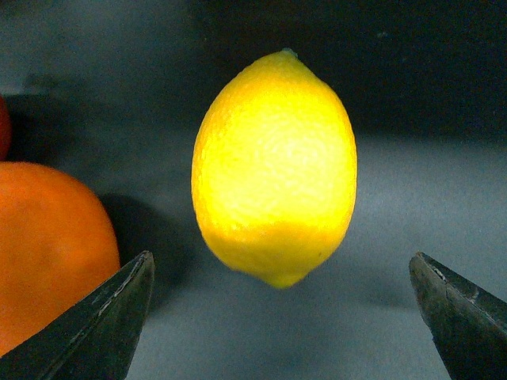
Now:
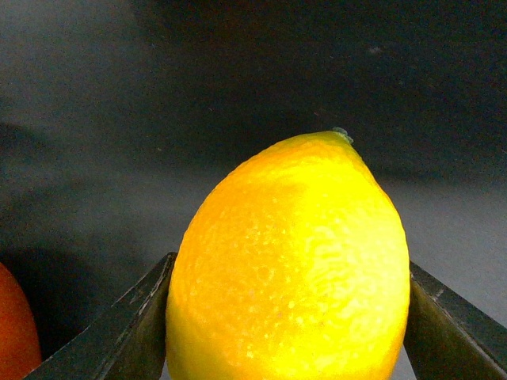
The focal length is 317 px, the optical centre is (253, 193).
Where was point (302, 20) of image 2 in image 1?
[322, 13]
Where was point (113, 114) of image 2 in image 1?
[172, 90]
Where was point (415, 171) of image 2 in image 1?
[416, 129]
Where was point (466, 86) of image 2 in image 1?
[460, 60]
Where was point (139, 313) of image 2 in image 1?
on the gripper
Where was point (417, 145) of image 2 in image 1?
[418, 108]
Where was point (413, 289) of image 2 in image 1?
on the gripper
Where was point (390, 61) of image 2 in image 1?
[395, 42]
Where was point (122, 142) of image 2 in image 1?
[178, 111]
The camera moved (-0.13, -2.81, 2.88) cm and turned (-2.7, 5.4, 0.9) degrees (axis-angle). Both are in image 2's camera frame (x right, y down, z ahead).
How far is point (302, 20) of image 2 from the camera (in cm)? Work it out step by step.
In image 1: (322, 13)
Lens distortion: small
With the camera's turn undone = (322, 13) rotated by (2.7, -5.4, -0.9) degrees = (290, -5)
Disparity in y = -5 - 20 = -25 px
Pixels from centre = -5 - 193 = -198 px
Depth = (focal length * move down - pixels from centre * move ahead) / disparity = (317 * (-2.81) - (-198) * 2.88) / (-25) = (-890.77 - (-570.24)) / (-25) = -320.53 / (-25) = 12.8 cm
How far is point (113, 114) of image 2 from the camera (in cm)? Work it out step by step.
In image 1: (172, 90)
Lens distortion: small
With the camera's turn undone = (172, 90) rotated by (2.7, -5.4, -0.9) degrees = (136, 71)
Disparity in y = 71 - 114 = -43 px
Pixels from centre = 71 - 193 = -122 px
Depth = (focal length * move down - pixels from centre * move ahead) / disparity = (317 * (-2.81) - (-122) * 2.88) / (-43) = (-890.77 - (-351.36)) / (-43) = -539.41 / (-43) = 12.5 cm
